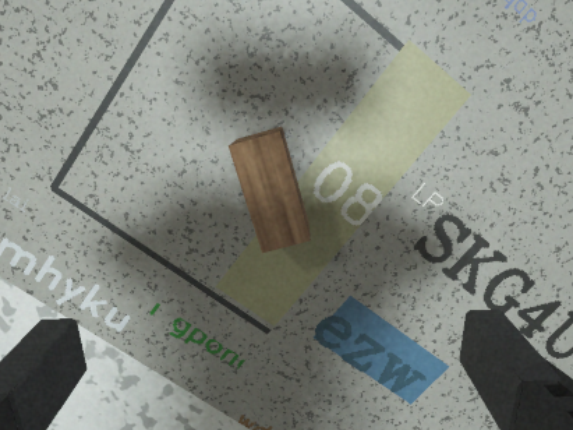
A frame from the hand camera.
What distance is there between point (386, 27) and the block at (271, 189)?
around 7.7 cm
Verify: point (462, 243) has smaller depth from the camera than the block at (271, 189).
no
Work out how far point (427, 35) is from the camera's viewpoint.
around 16.2 cm
From this vantage point, how far off is point (343, 289)?
around 19.2 cm
how far is point (180, 83) from point (343, 289) in real life
around 11.3 cm
Give me the range from the camera to point (386, 27).
around 16.1 cm
Depth of point (36, 229) from the viewer?
around 18.7 cm
